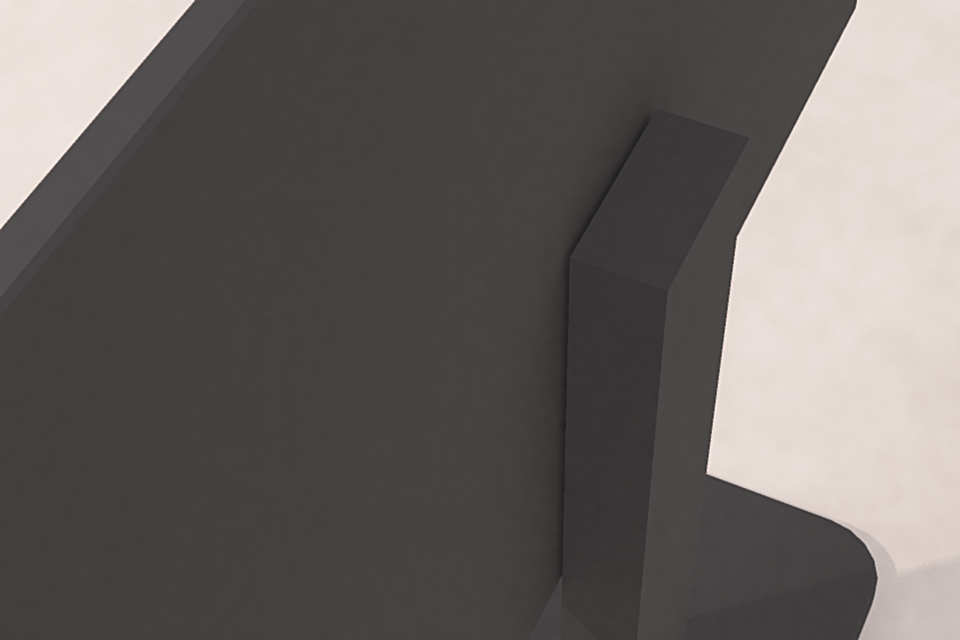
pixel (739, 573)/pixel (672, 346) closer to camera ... pixel (672, 346)
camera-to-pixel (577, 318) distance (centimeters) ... 45.5
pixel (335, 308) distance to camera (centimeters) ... 31.5
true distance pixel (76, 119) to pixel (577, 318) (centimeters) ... 47.7
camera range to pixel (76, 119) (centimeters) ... 87.1
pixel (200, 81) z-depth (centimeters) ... 24.3
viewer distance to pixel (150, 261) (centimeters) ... 24.7
